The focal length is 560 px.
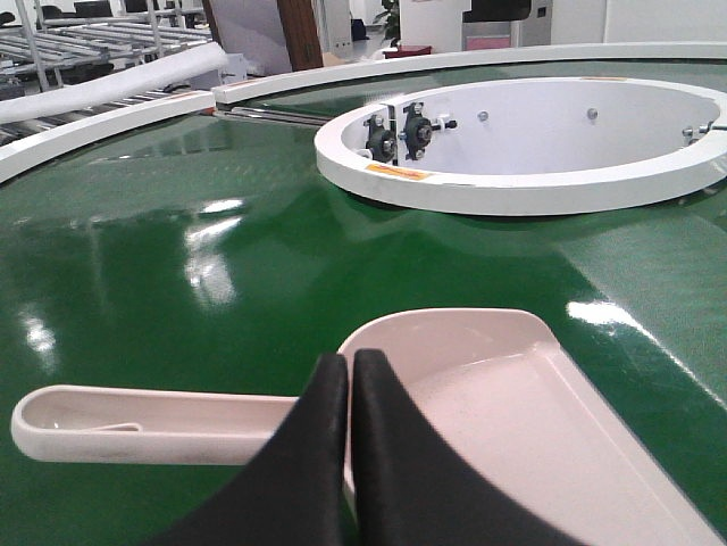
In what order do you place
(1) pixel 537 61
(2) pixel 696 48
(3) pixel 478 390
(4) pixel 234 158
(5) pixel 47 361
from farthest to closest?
(1) pixel 537 61
(2) pixel 696 48
(4) pixel 234 158
(5) pixel 47 361
(3) pixel 478 390

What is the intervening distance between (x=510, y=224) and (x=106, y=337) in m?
0.386

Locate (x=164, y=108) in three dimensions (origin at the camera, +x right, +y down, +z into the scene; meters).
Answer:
(-0.405, -0.306, 1.233)

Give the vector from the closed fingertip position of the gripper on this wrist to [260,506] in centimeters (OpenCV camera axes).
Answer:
(-1.0, -0.1, -5.6)

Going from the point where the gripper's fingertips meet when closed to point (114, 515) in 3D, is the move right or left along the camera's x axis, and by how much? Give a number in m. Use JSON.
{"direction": "left", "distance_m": 0.121}

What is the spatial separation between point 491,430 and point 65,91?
1.705 meters

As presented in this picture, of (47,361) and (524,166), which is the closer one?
(47,361)

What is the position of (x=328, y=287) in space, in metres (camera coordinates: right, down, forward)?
(-0.018, 0.034, 0.488)

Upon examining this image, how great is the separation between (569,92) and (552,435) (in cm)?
88.7

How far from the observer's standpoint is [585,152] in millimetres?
1058

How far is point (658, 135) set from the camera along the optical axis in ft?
3.023

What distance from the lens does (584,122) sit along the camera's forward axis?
104.6 centimetres

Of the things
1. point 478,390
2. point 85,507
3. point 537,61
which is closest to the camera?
point 85,507

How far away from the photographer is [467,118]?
1.094m

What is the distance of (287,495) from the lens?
6.7cm

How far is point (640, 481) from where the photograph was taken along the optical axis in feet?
0.902

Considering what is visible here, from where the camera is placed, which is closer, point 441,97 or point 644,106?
point 644,106

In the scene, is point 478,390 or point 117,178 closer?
point 478,390

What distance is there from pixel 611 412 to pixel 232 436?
0.216 meters

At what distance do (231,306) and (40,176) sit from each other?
23.75 inches

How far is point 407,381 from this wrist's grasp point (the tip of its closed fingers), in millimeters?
239

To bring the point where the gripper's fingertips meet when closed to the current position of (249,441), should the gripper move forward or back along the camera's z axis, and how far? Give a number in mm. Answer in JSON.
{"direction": "forward", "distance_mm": 108}

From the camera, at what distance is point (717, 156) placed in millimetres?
589

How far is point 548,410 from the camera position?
12.79 inches

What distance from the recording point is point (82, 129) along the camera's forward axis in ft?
3.460

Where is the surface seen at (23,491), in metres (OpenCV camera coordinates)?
(-0.178, 0.133, 0.308)

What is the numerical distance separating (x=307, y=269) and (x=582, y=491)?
309mm
